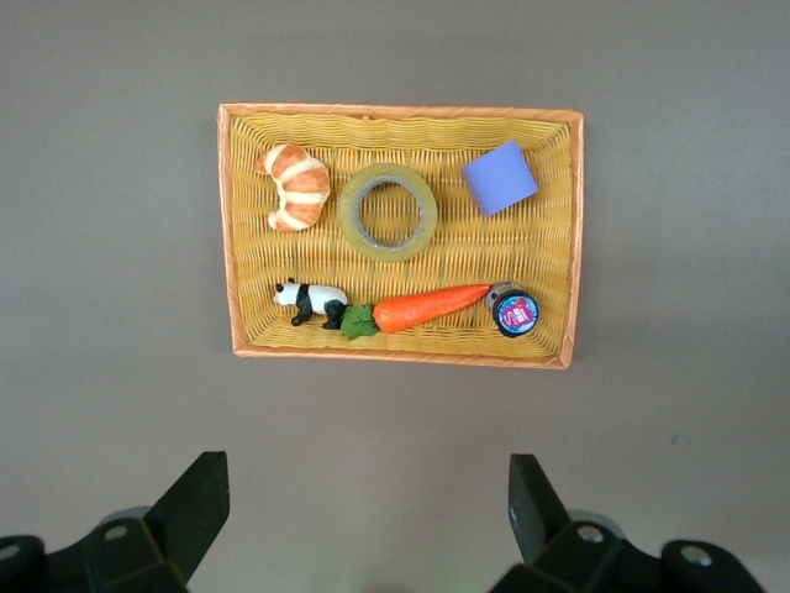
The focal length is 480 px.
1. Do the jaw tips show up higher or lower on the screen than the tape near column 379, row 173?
Lower
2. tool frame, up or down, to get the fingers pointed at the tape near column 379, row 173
Up
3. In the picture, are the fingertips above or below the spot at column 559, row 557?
Above
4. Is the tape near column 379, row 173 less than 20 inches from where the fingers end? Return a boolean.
True
